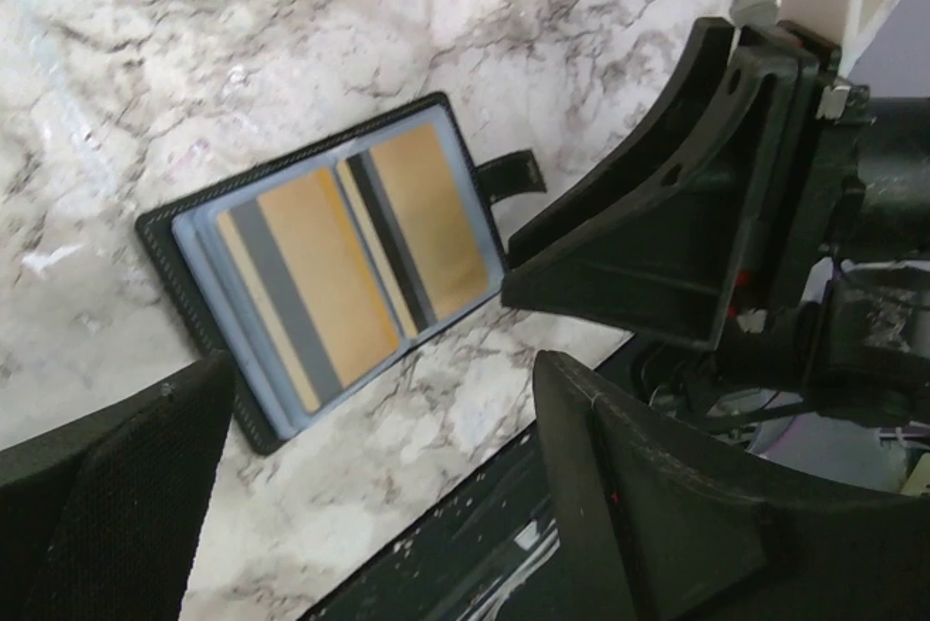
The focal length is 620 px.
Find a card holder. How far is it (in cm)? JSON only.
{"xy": [330, 255], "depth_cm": 25.3}
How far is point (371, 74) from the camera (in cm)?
27.6
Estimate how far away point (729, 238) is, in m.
0.205
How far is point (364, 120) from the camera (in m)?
0.275
